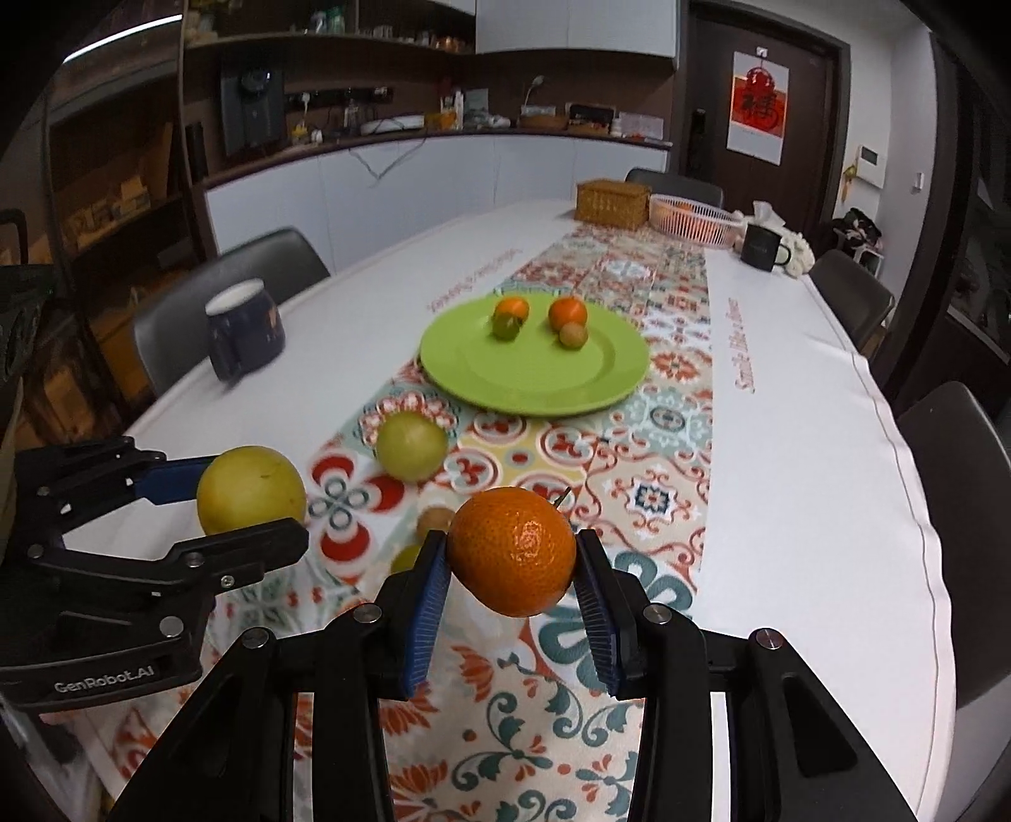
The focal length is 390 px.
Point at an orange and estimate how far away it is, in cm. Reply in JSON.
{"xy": [514, 560], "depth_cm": 9.7}
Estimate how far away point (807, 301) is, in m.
0.581
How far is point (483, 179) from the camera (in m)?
1.661
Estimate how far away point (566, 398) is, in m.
0.308
